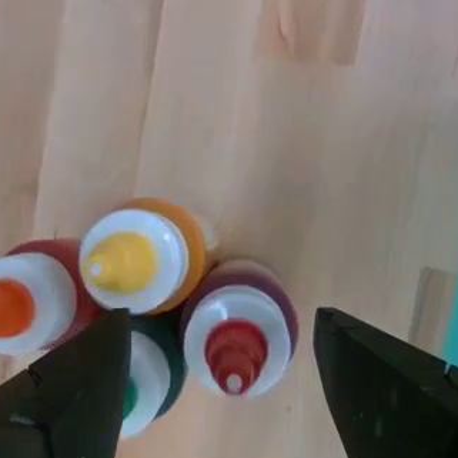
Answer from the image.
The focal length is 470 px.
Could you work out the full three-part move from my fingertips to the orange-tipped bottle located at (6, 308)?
5.6 centimeters left, 0.2 centimeters up, 0.7 centimeters forward
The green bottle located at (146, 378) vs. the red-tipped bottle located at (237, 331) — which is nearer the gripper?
the red-tipped bottle
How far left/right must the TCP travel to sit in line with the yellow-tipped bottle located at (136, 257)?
2.3 centimeters left
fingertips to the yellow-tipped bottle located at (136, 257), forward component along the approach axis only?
1.0 centimeters
